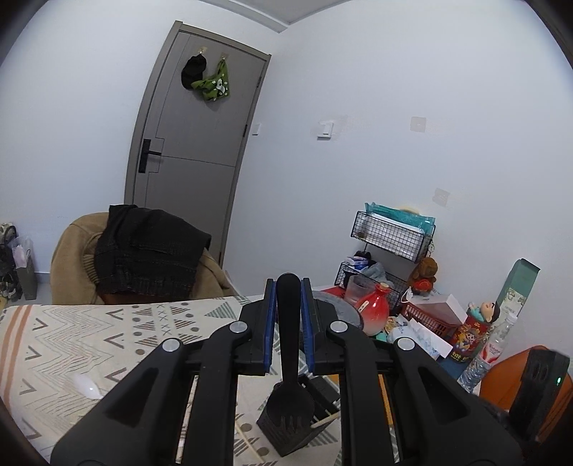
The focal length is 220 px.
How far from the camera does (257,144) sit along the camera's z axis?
1547mm

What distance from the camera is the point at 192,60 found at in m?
1.100

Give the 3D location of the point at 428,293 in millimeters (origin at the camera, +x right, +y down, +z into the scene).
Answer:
(468, 211, 596)

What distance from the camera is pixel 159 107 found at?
3.807 feet

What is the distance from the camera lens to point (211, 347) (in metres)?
0.066

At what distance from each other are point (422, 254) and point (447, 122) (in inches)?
19.84

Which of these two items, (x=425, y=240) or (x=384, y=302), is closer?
(x=384, y=302)

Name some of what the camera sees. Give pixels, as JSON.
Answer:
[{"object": "black slotted utensil holder", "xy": [287, 436]}, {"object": "patterned tablecloth", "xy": [72, 341]}, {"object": "wooden chopstick", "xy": [324, 422]}, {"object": "black plastic spork", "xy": [289, 394]}]

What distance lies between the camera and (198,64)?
1137mm

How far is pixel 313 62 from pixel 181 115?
0.971 m

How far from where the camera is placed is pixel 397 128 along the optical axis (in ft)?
2.462

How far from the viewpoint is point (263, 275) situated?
1441 millimetres

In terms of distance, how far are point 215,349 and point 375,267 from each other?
71.0cm

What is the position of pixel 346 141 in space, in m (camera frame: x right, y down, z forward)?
(0.283, -0.417, 0.954)

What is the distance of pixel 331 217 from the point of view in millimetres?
1026

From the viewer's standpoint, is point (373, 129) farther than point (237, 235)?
No

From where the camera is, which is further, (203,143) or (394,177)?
(203,143)

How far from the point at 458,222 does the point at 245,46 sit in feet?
6.147
